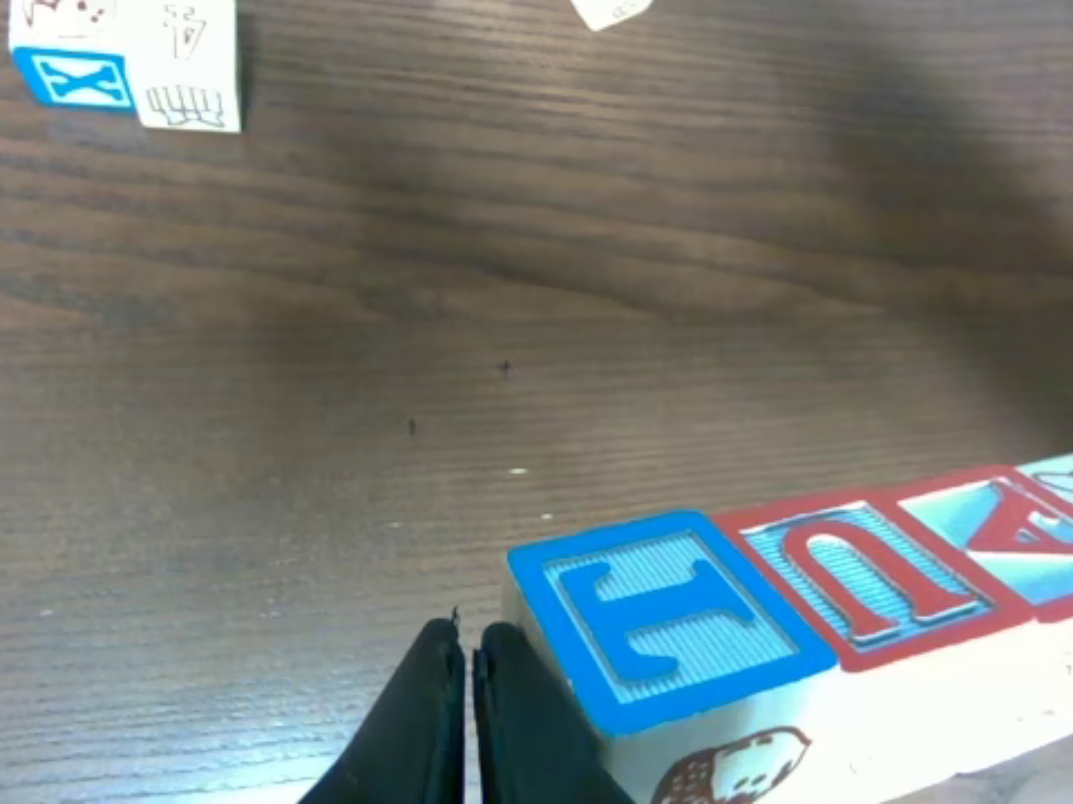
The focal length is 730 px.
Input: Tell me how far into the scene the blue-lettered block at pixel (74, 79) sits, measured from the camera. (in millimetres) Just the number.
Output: 214
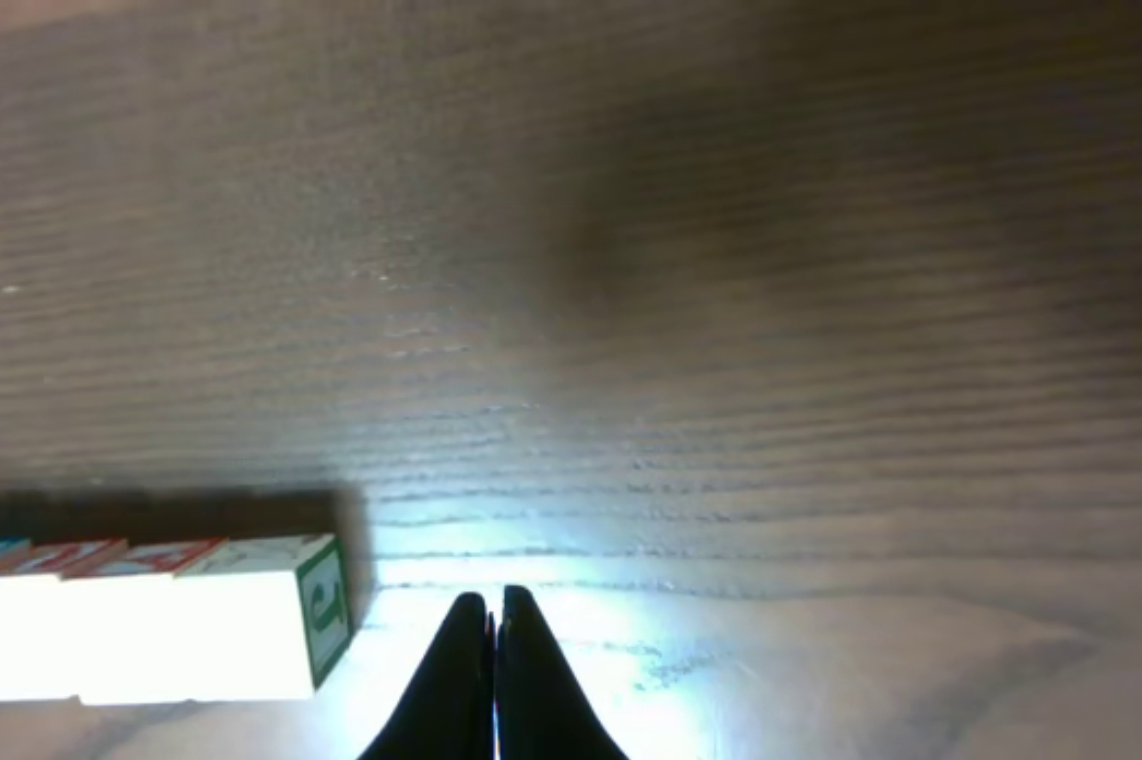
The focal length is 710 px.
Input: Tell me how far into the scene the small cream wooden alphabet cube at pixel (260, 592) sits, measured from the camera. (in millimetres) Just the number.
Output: 159
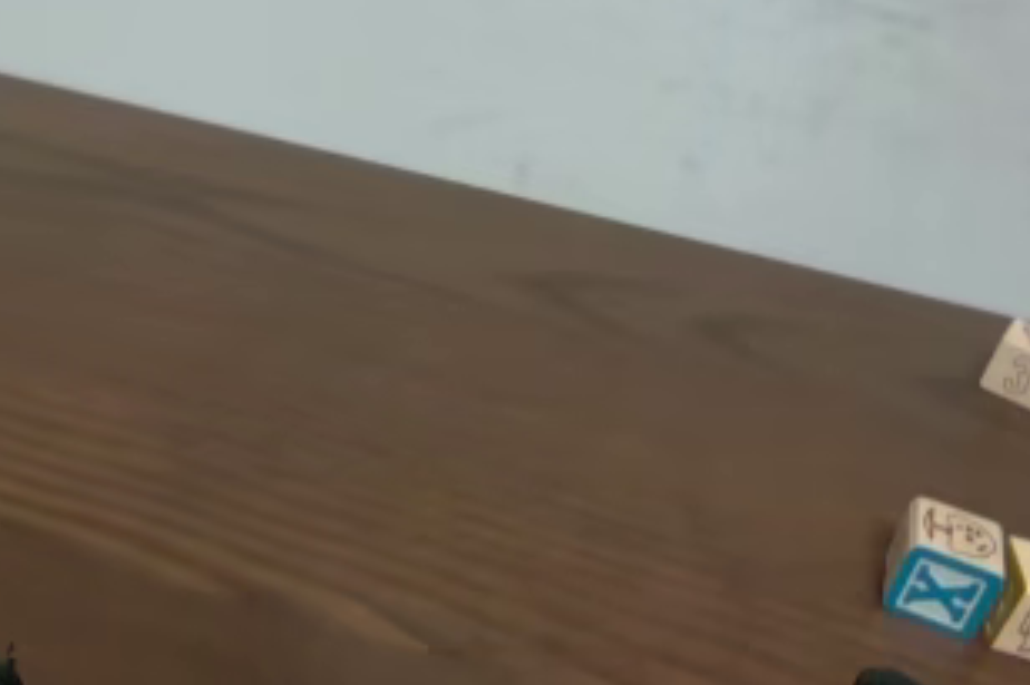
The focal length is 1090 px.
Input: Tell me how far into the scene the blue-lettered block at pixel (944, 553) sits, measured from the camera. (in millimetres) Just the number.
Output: 357
